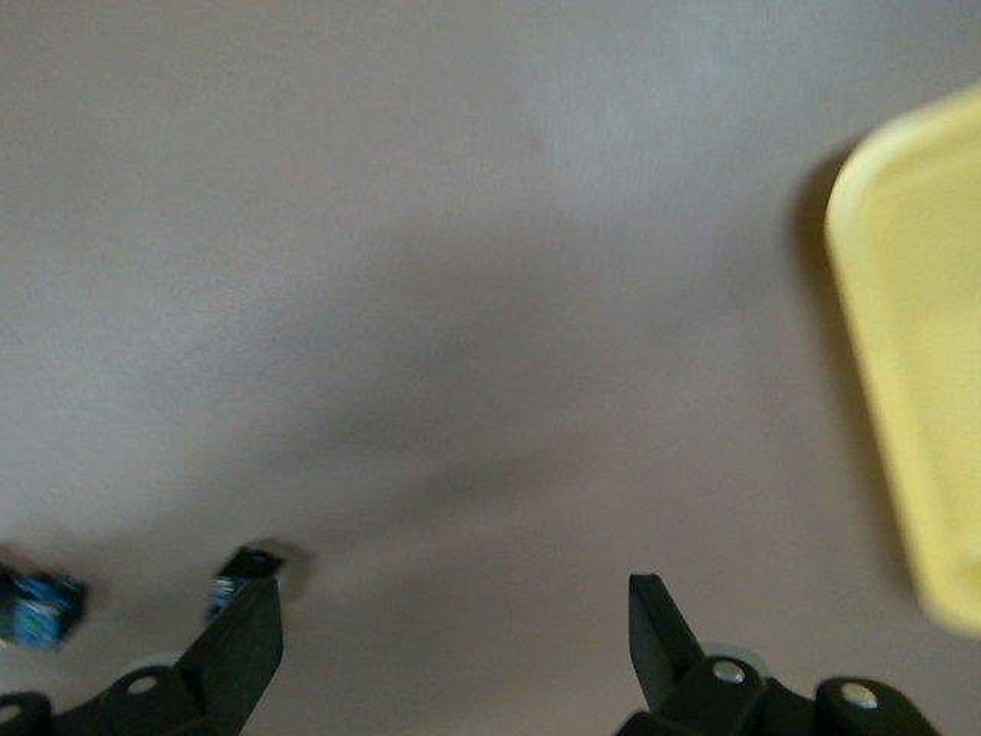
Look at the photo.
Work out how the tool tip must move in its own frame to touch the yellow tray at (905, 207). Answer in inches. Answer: 8 to the right; 5 up; 5 forward
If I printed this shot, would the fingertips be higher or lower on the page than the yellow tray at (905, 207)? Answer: lower
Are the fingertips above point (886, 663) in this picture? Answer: yes
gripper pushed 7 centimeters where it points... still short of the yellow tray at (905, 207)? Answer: yes
